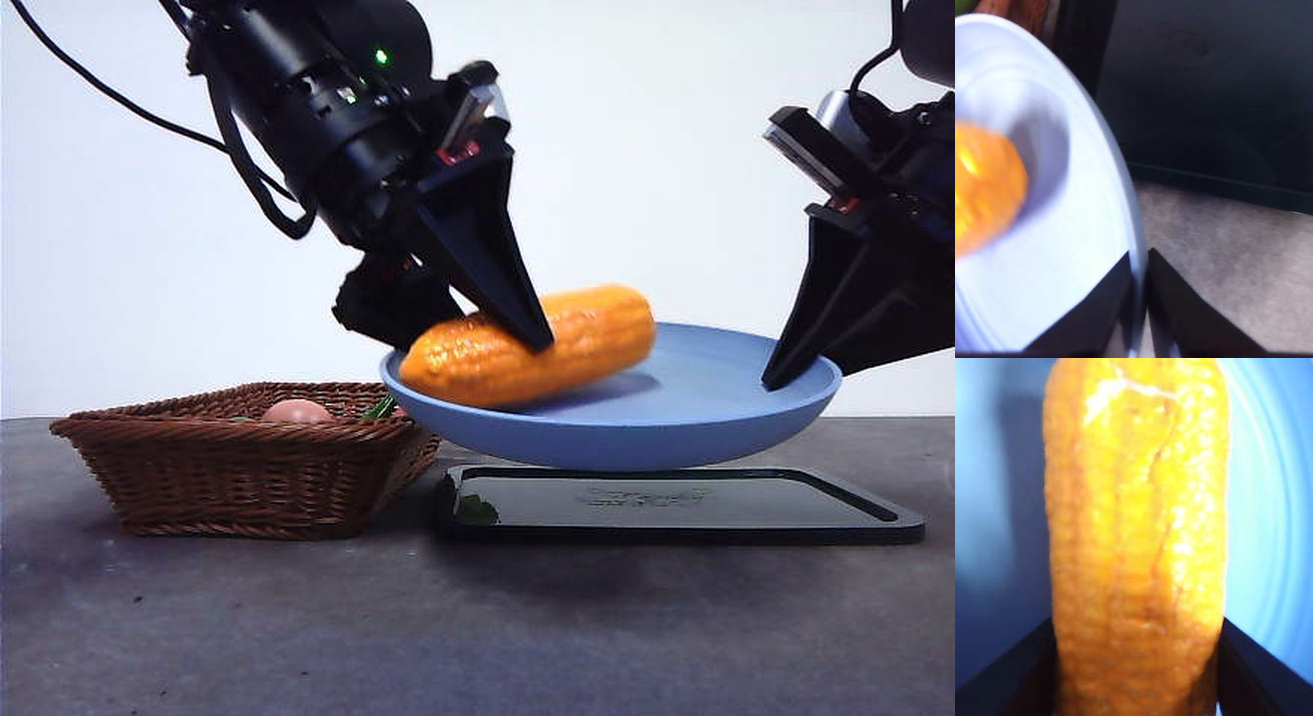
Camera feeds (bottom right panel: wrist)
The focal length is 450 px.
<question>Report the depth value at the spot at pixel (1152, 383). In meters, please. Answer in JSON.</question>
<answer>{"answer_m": 0.094}</answer>
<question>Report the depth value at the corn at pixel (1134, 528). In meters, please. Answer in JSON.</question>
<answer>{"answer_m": 0.095}</answer>
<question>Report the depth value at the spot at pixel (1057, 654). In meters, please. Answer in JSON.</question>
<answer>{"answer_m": 0.109}</answer>
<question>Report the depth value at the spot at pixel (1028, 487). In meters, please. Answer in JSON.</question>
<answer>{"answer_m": 0.139}</answer>
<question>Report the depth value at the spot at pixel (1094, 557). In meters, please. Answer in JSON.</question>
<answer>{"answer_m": 0.098}</answer>
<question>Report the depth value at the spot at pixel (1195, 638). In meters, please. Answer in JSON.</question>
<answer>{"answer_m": 0.098}</answer>
